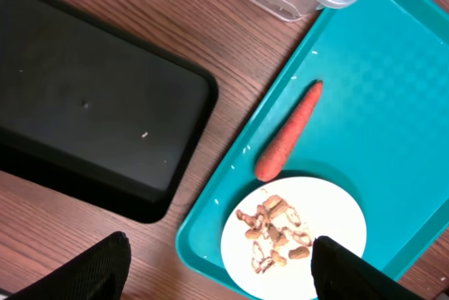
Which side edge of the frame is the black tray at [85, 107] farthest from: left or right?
right
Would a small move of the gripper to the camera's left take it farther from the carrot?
yes
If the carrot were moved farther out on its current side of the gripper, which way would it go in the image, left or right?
right
